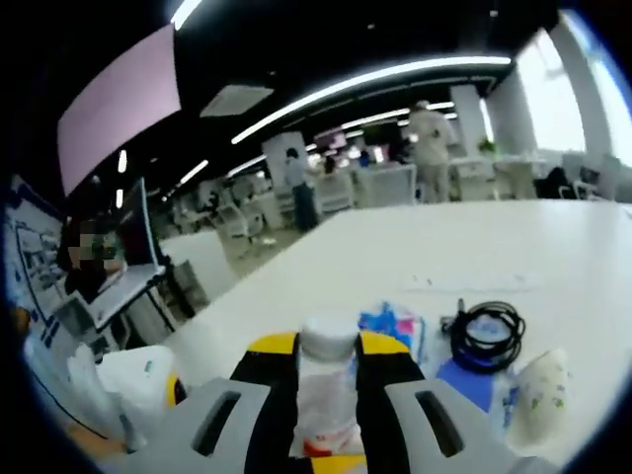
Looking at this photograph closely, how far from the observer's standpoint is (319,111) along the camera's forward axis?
472.4cm

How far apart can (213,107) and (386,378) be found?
3525 millimetres

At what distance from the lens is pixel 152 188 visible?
13.926 feet

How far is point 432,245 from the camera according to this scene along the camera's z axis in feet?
1.63

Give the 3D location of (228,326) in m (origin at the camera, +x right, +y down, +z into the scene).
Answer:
(-0.210, 0.185, 0.389)

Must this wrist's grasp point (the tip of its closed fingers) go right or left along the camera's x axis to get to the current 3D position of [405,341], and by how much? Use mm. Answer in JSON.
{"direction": "right", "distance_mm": 99}

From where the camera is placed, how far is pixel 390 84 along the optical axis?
12.197 ft

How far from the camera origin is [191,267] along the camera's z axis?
156.3 centimetres

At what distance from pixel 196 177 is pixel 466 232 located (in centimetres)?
609.2

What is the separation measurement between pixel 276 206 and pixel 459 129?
469.7cm

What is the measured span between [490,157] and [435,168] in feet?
3.51

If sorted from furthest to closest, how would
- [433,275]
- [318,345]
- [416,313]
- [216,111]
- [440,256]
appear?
[216,111], [440,256], [433,275], [416,313], [318,345]

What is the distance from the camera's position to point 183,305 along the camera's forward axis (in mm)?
587

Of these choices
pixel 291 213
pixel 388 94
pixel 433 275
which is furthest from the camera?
pixel 388 94

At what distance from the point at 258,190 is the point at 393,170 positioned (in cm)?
420.1

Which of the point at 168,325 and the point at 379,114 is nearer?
the point at 168,325

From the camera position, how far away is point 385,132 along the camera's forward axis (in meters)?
2.73

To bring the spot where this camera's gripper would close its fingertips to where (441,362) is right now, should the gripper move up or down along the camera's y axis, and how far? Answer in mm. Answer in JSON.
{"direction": "down", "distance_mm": 92}

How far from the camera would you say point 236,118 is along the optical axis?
3736mm

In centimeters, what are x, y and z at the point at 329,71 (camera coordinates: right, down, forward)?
(5.8, -301.3, 283.1)

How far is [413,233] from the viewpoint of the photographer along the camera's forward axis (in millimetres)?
596

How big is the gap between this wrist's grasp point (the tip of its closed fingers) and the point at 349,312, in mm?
242

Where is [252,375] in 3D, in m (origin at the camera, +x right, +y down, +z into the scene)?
(-0.028, 0.052, 0.064)

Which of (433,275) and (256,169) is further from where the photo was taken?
(256,169)

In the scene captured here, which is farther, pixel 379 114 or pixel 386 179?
pixel 379 114

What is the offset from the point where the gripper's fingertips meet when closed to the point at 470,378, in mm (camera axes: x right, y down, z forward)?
(151, 100, 26)

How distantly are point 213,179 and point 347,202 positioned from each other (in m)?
4.07
